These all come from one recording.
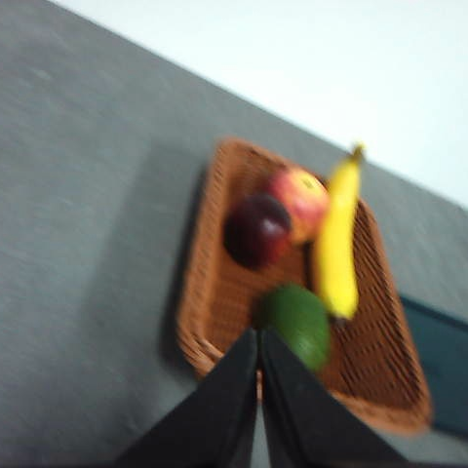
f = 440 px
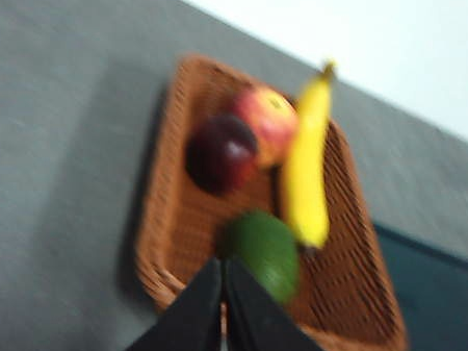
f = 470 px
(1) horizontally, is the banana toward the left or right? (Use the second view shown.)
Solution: right
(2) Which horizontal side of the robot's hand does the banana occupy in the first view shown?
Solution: right
